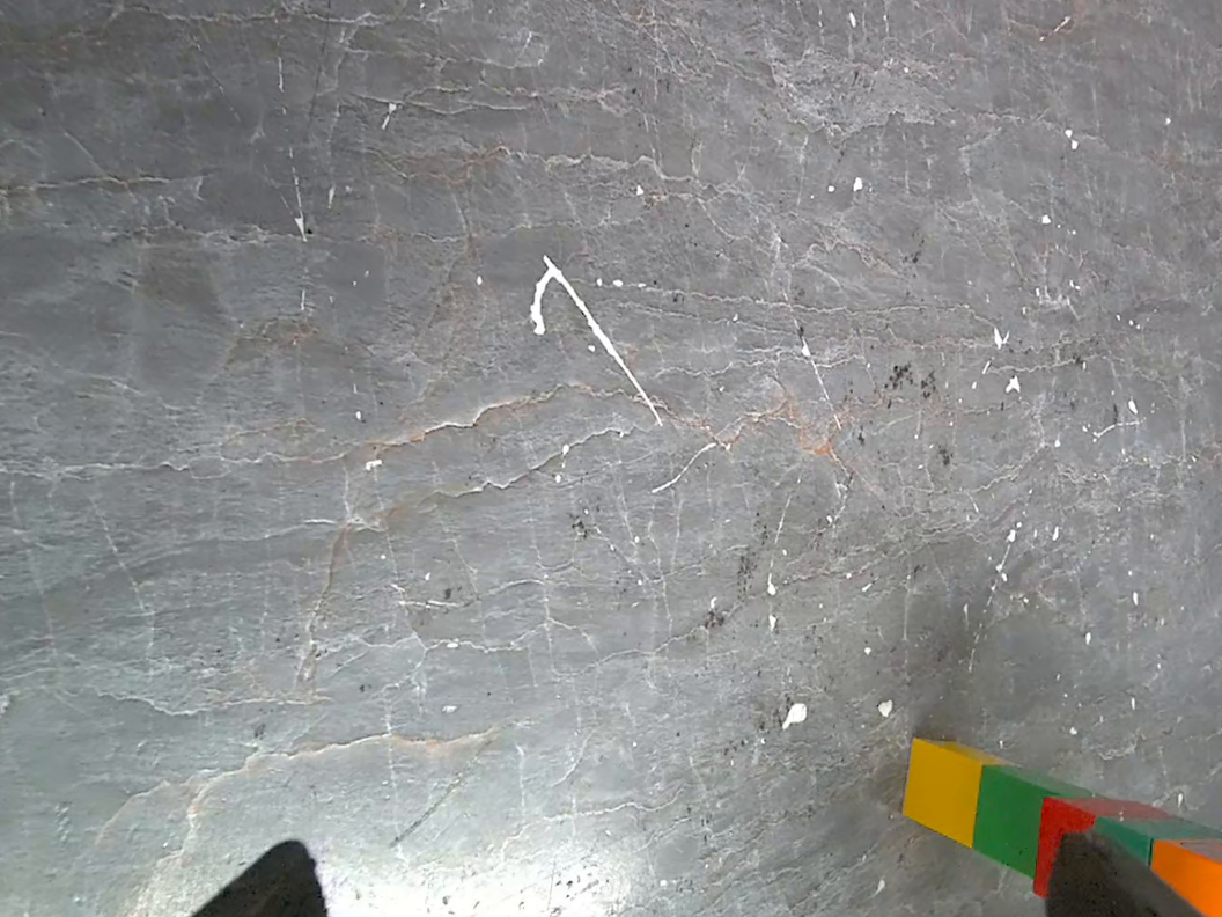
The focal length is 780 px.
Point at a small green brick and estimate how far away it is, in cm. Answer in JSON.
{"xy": [1009, 812], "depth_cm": 30.2}
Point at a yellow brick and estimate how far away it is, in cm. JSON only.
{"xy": [947, 768], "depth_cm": 33.5}
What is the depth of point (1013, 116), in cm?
40.6
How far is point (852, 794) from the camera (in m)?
0.336
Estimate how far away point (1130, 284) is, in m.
0.460
